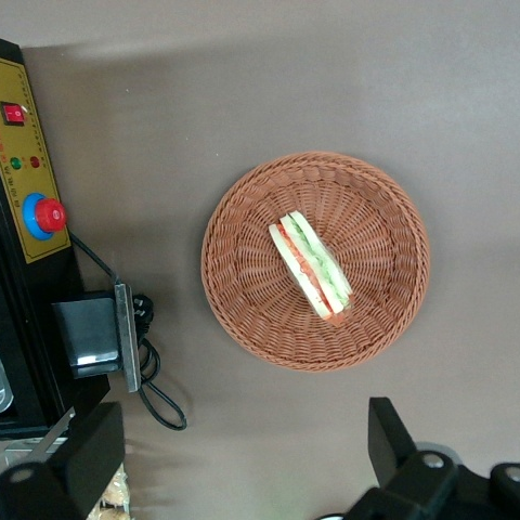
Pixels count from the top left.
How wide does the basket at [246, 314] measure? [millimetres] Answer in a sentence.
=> The span of the basket at [246, 314] from edge to edge is 292 mm.
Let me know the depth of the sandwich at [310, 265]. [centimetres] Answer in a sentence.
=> Looking through the camera, the sandwich at [310, 265] is about 50.1 cm away.
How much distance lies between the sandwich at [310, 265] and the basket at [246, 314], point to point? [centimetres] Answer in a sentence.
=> A straight line from the sandwich at [310, 265] to the basket at [246, 314] would be 14.1 cm long.
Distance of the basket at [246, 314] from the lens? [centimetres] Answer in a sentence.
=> Along the camera's viewing axis, the basket at [246, 314] is 58.8 cm out.
